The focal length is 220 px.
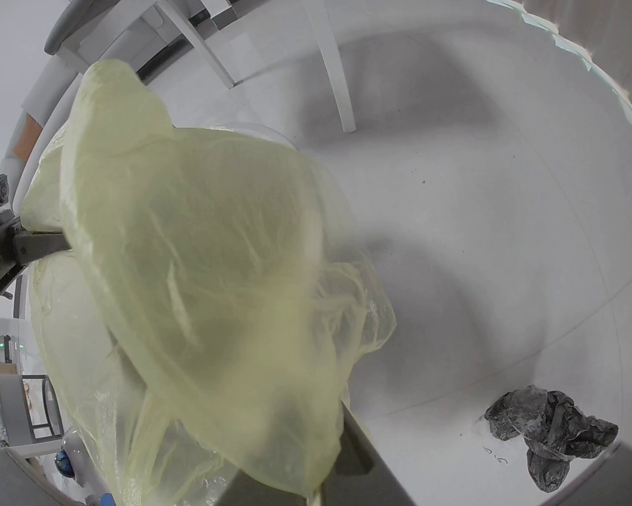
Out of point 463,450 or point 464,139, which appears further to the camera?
point 464,139

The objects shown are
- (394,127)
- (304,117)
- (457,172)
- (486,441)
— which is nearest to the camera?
(486,441)

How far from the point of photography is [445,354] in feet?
0.89

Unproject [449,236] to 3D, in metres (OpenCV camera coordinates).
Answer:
(0.206, -0.029, 0.316)

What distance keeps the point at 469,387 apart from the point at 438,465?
0.13 metres

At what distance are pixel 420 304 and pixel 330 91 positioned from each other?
1.667ft

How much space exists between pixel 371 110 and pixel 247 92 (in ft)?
1.31

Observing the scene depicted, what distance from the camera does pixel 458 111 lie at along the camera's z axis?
1.210 ft

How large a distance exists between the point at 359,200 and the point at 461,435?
40.7cm

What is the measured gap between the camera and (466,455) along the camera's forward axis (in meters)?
0.21

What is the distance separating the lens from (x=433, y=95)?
395 millimetres

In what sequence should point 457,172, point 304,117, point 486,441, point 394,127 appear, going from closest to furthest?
point 486,441, point 457,172, point 394,127, point 304,117

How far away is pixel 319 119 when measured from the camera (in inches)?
17.95

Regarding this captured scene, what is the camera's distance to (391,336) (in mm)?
300

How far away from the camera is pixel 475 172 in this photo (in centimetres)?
32.9

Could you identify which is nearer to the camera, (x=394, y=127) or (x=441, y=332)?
(x=441, y=332)

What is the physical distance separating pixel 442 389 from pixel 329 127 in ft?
1.69

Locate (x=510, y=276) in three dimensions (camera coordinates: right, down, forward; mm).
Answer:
(295, 28, 270)

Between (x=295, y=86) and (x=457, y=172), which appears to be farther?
(x=295, y=86)

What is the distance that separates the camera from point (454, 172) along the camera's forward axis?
0.34m

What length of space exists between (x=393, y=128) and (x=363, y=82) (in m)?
0.17

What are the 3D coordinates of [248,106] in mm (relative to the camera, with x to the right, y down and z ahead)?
(-184, -412, 551)

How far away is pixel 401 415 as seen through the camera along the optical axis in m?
0.26
